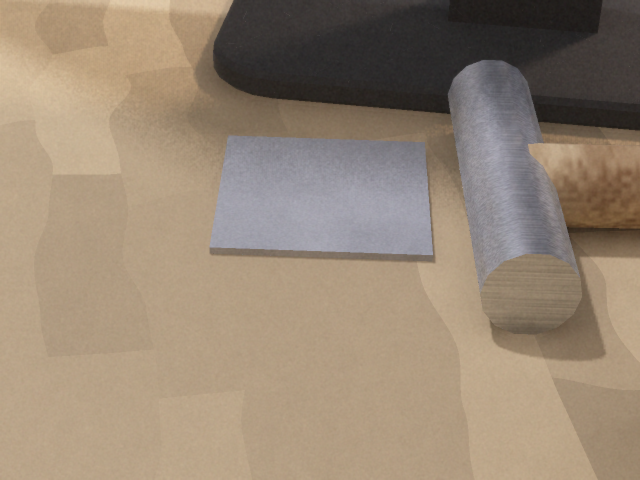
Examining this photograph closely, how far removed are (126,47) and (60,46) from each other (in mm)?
24

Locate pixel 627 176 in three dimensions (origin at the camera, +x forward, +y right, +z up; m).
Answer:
(0.388, 0.089, 0.018)

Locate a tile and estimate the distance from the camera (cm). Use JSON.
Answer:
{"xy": [323, 199], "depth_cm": 41.1}

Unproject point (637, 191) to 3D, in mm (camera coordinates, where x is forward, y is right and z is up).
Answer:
(388, 92, 14)

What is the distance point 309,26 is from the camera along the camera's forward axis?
0.493 m

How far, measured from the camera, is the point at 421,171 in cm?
42.6

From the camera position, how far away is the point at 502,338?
0.360 meters

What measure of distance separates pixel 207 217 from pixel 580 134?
133 mm

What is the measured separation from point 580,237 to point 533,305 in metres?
0.053

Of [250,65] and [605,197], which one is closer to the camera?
[605,197]

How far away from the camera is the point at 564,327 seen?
365 millimetres

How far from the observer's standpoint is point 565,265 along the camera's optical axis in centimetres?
34.9

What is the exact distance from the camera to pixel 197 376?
34.4 cm

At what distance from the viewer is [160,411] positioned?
0.333 meters

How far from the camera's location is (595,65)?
47.3cm

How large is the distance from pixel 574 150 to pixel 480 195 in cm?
3.5

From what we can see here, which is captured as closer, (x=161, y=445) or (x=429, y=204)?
(x=161, y=445)

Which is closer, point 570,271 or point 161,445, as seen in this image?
point 161,445
